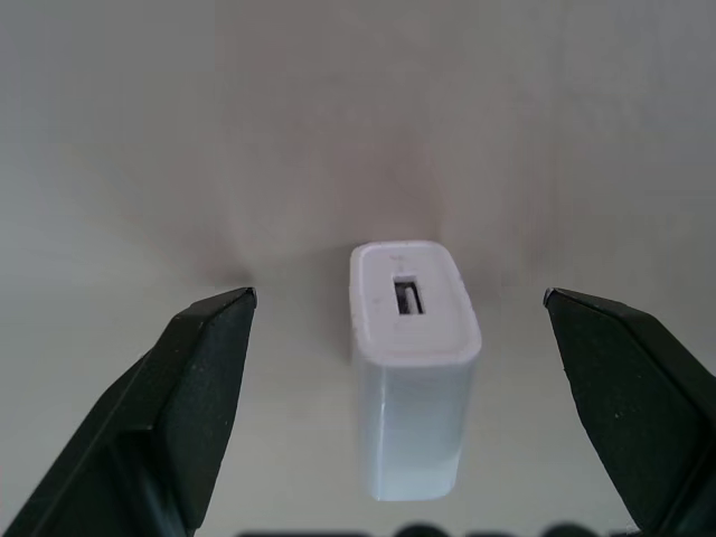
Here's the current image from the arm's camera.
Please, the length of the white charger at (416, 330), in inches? Roughly 2.4 inches
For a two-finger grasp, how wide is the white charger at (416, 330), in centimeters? Roughly 2.2 centimeters
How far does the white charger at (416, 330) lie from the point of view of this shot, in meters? Roughly 0.085 meters
